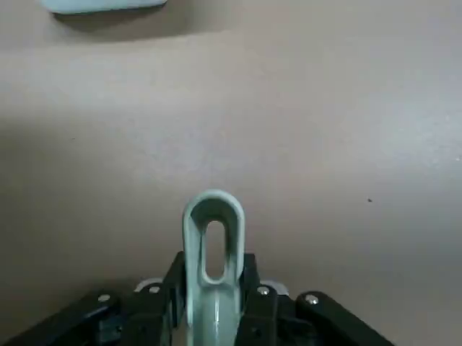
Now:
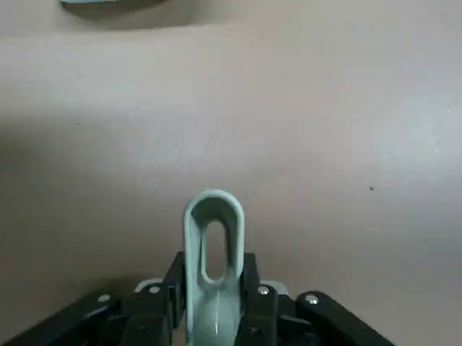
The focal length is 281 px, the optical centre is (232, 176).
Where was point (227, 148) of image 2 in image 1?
[223, 152]
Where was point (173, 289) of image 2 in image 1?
on the gripper
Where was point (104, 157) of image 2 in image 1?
[105, 165]
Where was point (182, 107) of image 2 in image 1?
[178, 113]
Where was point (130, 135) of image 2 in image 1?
[129, 143]
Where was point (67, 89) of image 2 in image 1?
[66, 99]
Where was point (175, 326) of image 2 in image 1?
on the gripper
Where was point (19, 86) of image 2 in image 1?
[18, 99]
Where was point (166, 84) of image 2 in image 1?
[162, 91]
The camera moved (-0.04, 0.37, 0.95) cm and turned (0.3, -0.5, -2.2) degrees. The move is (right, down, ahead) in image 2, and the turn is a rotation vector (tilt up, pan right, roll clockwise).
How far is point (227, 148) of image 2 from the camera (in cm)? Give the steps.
Match in image 1: (223, 152)
Lens distortion: small
With the camera's turn undone = (223, 152) rotated by (-0.3, 0.5, 2.2) degrees = (226, 153)
Parallax in y = 153 − 148 = 5 px, too small to triangulate
Depth by eye ≈ 25.8 cm
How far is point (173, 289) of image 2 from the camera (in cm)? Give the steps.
Match in image 1: it moves with the camera, so can't triangulate
Depth by eye ≈ 11.4 cm
